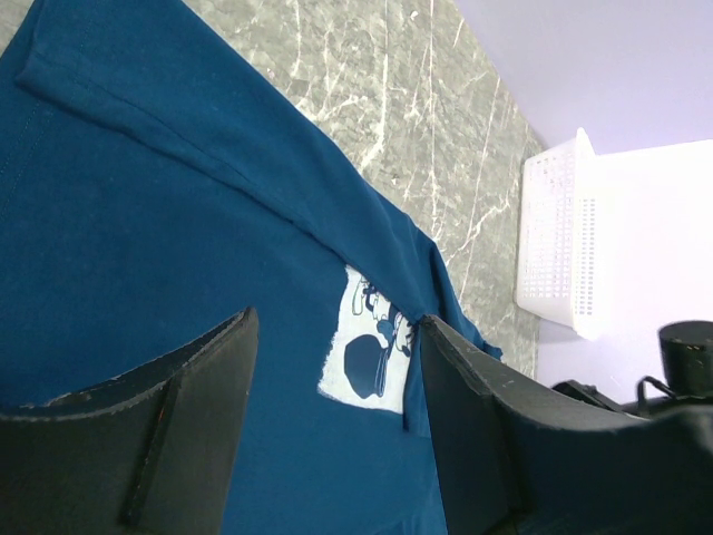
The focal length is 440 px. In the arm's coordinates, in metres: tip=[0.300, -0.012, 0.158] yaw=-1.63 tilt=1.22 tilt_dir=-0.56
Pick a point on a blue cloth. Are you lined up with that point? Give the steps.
Blue cloth: pixel (174, 200)
Where the gripper would land if lowered vertically: (135, 314)
Error right in the picture ≈ 0.019 m
Error up in the picture ≈ 0.067 m
Picture right, in the arm's axes = (cos(yaw), sin(yaw)) = (cos(-1.63), sin(-1.63)) = (-0.059, -0.998)
Picture up, in the arm's axes = (-sin(yaw), cos(yaw)) = (0.998, -0.059)
Move = error right × picture right + error up × picture up = 0.019 × (-0.059, -0.998) + 0.067 × (0.998, -0.059) = (0.066, -0.023) m
New position = tip + move = (0.300, -0.012) + (0.066, -0.023) = (0.366, -0.035) m
Length of the move = √(0.066² + (-0.023)²) = 0.070 m
Lined up (within 0.02 m)? 0.070 ≥ 0.02, so no
